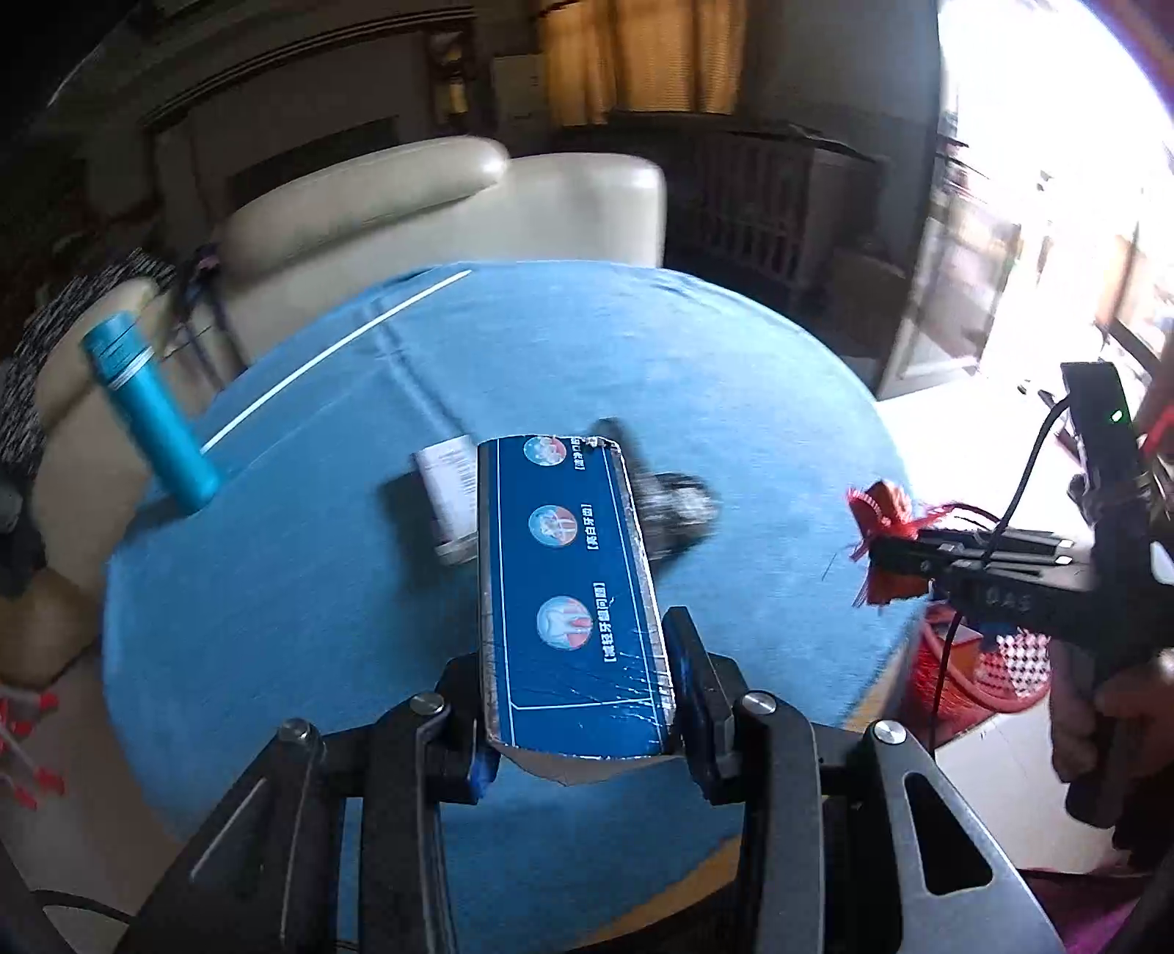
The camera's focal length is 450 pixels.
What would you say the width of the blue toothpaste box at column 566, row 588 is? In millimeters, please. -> around 37 mm
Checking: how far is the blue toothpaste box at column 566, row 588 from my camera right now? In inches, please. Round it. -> around 4 in
